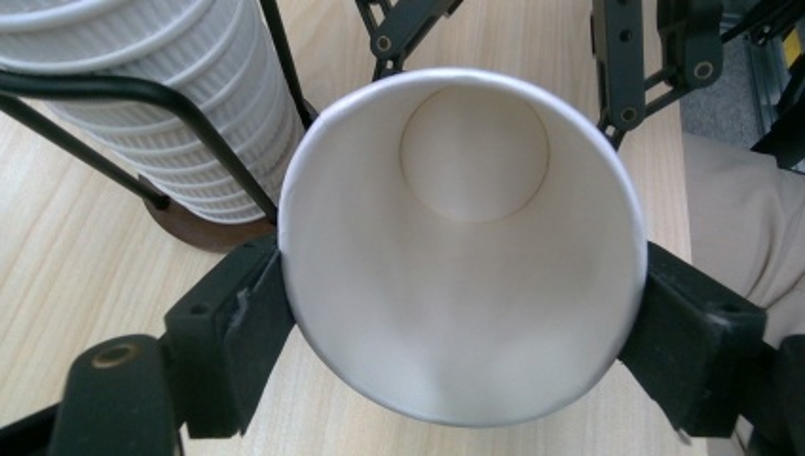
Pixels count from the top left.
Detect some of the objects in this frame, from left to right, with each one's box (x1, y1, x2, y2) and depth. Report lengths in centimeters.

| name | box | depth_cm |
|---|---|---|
| stack of white cups | [0, 0, 304, 224] | 12.7 |
| black metal cup holder | [0, 0, 315, 226] | 10.7 |

